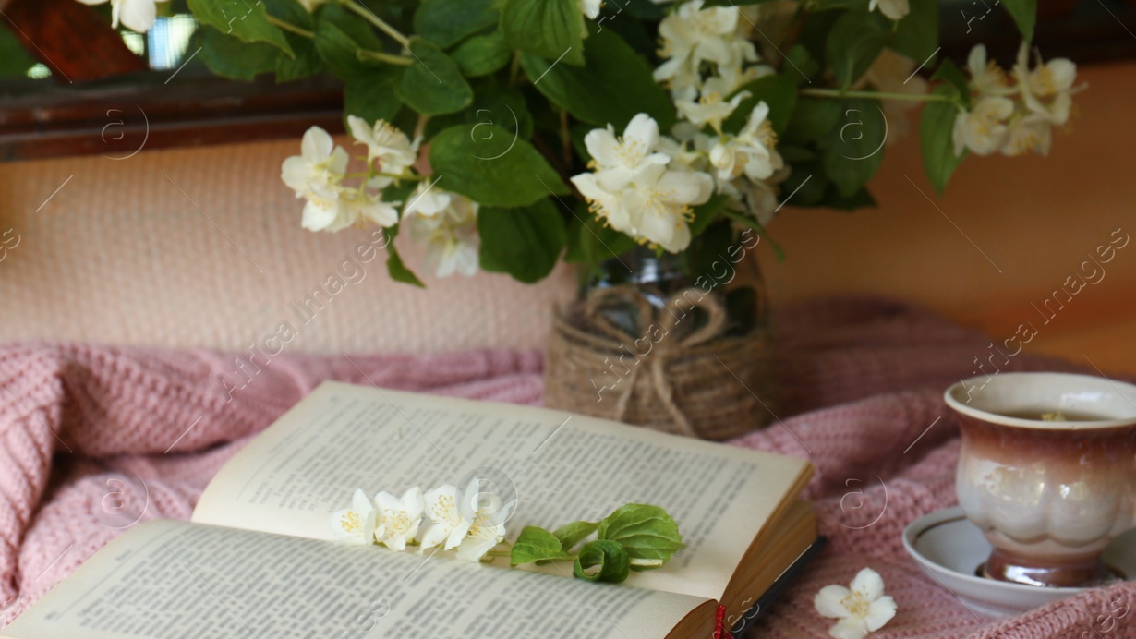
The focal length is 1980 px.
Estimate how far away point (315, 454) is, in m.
0.865
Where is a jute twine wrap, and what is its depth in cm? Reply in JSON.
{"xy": [661, 367], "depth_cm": 97.1}
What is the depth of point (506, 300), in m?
1.194
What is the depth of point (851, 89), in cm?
95.3
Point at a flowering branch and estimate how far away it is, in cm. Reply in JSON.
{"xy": [487, 532], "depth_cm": 78.7}
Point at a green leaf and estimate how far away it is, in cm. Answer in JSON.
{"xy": [605, 84], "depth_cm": 89.5}
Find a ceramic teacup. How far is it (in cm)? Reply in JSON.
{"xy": [1065, 466], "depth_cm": 81.3}
